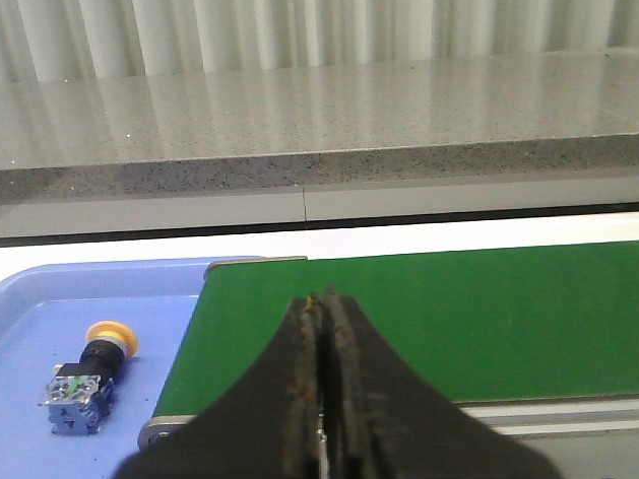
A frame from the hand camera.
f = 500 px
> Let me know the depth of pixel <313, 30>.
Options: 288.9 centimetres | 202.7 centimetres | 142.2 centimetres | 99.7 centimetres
99.7 centimetres
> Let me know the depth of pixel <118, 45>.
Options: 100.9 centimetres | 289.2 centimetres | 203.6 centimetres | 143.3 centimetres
100.9 centimetres
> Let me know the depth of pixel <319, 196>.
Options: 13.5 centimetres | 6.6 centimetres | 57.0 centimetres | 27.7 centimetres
57.0 centimetres
